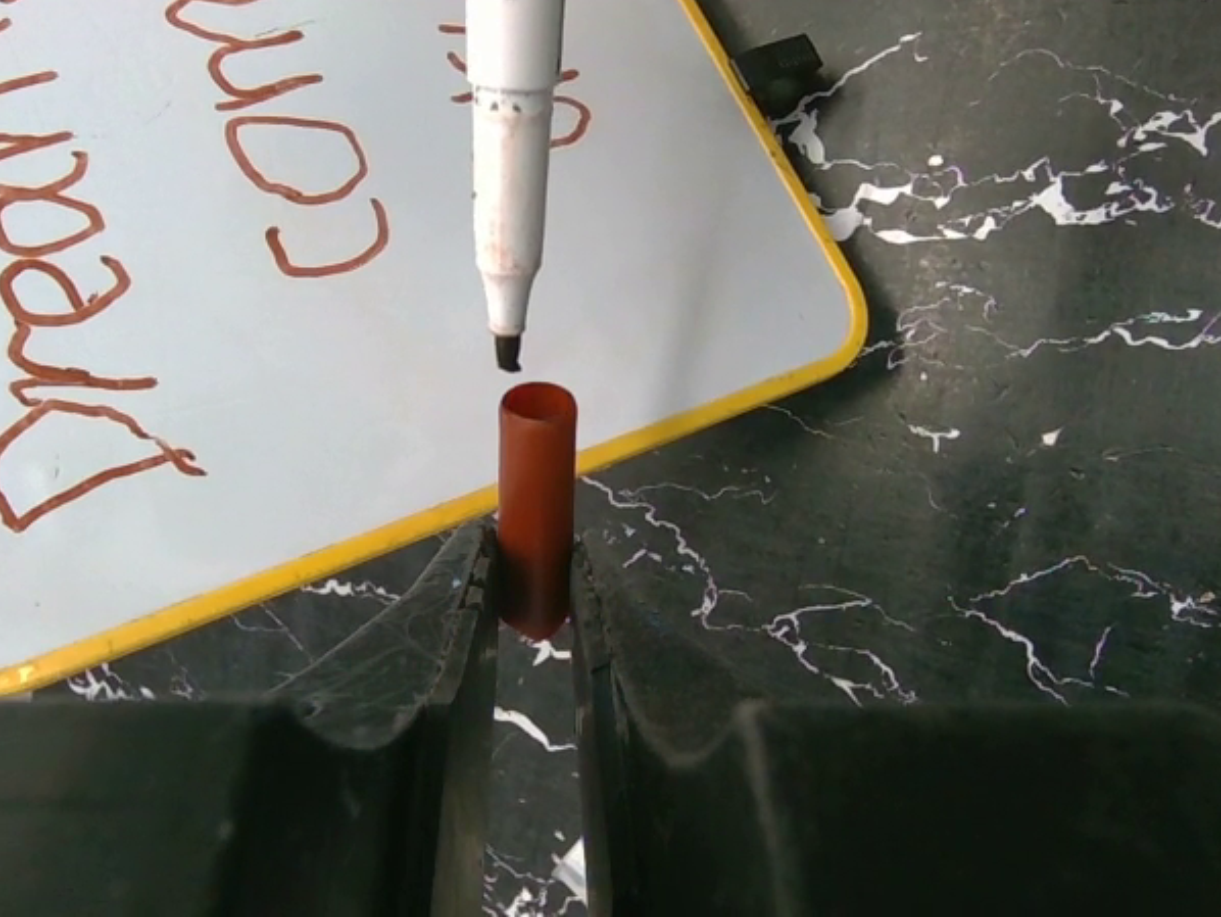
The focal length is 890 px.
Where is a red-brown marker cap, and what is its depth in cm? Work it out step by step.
Pixel: (535, 411)
Edges: (499, 509), (573, 511)
Size in pixels = √((573 - 499)² + (511 - 509)²) = 74 px
Physical size ≈ 1.0 cm
Depth = focal length × physical size / size in pixels = 890 × 1.0 / 74 = 12.0 cm
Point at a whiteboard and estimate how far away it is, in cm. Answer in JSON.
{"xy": [115, 242], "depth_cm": 22.3}
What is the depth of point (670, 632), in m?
0.095
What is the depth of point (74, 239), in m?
0.220
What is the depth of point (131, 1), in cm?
24.7
